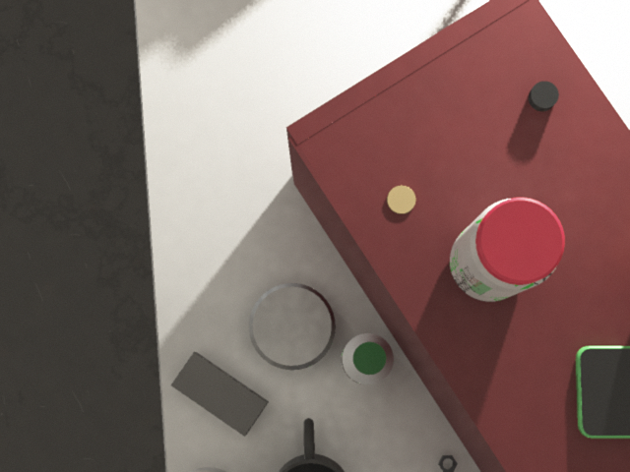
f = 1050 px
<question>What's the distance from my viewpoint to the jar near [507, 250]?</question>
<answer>0.717 meters</answer>
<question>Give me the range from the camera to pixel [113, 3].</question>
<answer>1.816 meters</answer>
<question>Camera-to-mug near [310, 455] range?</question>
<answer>0.976 meters</answer>
